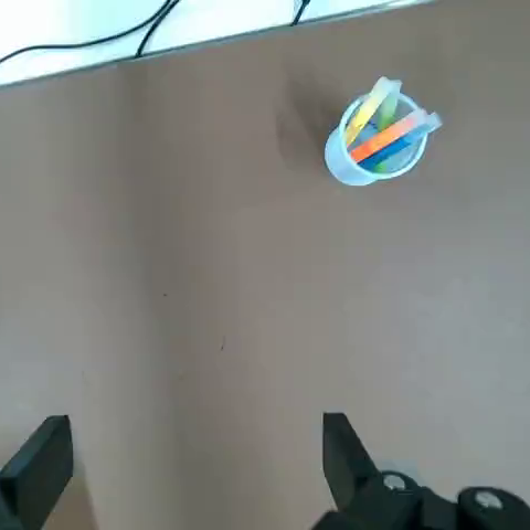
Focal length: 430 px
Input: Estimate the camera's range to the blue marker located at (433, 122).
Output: 421 millimetres
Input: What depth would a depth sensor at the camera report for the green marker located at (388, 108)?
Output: 442 millimetres
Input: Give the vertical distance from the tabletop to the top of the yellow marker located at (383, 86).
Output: 125 millimetres
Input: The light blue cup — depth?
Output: 495 millimetres
